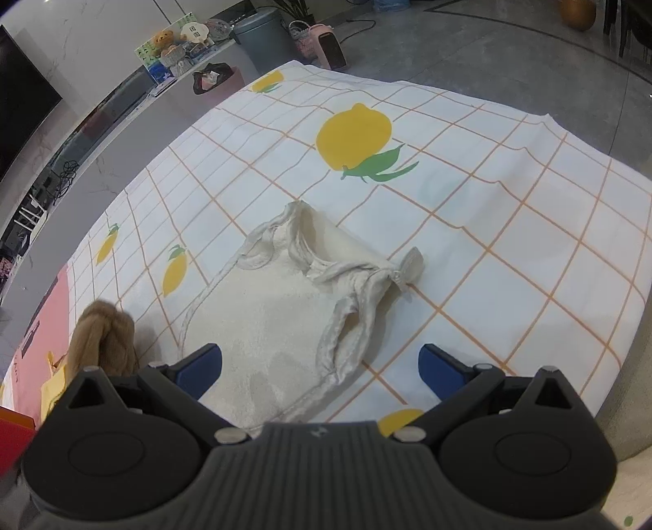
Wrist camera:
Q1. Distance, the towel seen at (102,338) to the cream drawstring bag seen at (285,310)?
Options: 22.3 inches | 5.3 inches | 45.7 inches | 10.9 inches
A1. 5.3 inches

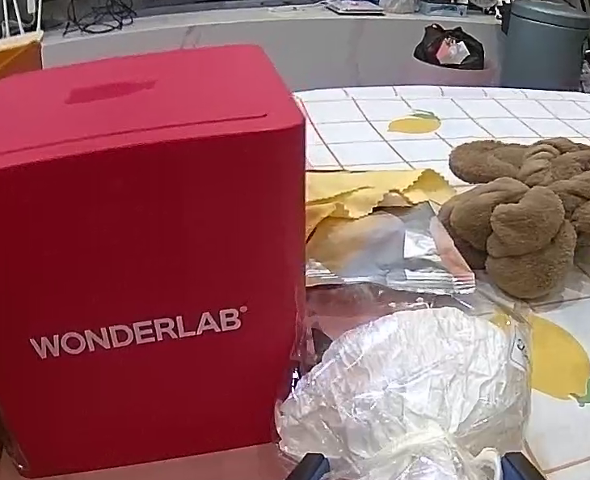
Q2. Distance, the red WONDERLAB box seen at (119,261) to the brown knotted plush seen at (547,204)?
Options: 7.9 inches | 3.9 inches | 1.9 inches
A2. 7.9 inches

